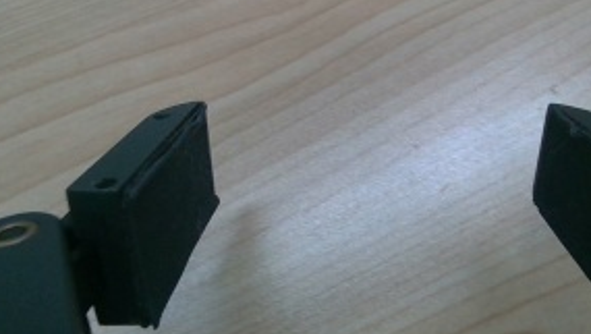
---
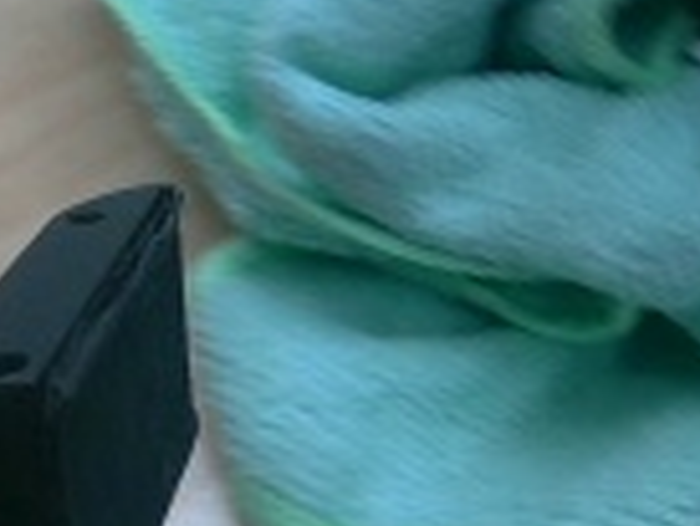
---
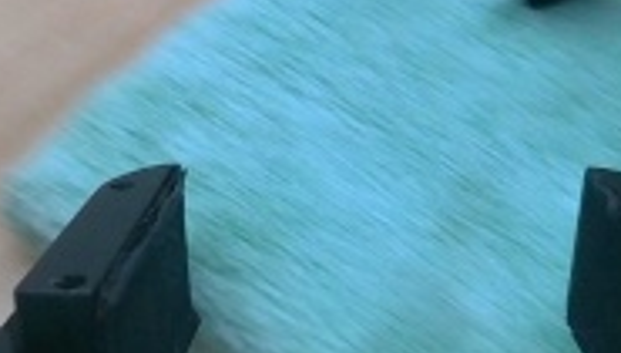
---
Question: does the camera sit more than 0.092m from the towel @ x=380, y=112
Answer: Yes

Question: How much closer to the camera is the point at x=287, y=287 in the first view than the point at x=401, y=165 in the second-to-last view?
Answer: 0.032m

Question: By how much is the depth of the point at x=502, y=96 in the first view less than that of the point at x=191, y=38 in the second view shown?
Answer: 0.048m

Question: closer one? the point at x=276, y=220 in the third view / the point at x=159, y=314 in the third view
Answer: The point at x=159, y=314 in the third view

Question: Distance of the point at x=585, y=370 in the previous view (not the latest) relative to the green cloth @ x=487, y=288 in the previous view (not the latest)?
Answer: 0.018m

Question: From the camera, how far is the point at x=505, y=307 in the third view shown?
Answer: 0.106m

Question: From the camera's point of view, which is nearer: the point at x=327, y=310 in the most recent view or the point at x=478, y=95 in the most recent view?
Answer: The point at x=327, y=310 in the most recent view

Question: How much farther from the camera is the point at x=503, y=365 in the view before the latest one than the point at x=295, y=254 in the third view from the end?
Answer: 0.039m

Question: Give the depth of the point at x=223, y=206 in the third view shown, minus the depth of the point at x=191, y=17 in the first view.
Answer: -0.043m

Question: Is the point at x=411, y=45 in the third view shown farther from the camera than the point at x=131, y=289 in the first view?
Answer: Yes

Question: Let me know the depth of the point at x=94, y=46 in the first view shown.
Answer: 0.151m

